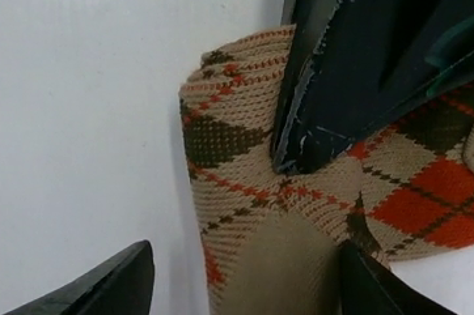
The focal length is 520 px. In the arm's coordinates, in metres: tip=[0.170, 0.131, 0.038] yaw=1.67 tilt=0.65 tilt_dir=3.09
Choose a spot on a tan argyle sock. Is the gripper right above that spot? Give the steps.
Tan argyle sock: at (464, 169)
Spot straight below the gripper: (244, 255)
Offset right in the image ≈ 0.072 m
Offset up in the image ≈ 0.022 m
Image right, in the arm's axes = (cos(yaw), sin(yaw)) = (cos(1.67), sin(1.67)) = (-0.099, 0.995)
Image up, in the arm's axes = (-sin(yaw), cos(yaw)) = (-0.995, -0.099)
Move = offset right * image right + offset up * image up = 0.072 * (-0.099, 0.995) + 0.022 * (-0.995, -0.099) = (-0.029, 0.069) m
Goal = tip + move = (0.170, 0.131) + (-0.029, 0.069) = (0.141, 0.200) m
Distance to move = sqrt((-0.029)^2 + 0.069^2) = 0.075 m
Lined up (within 0.02 m)? 0.075 >= 0.02, so no
